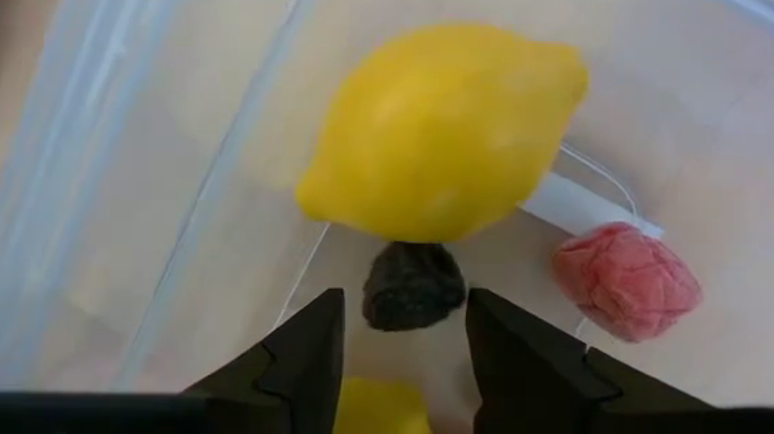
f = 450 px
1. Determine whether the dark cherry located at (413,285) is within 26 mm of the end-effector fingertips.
yes
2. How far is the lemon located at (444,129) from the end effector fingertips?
roughly 5 cm
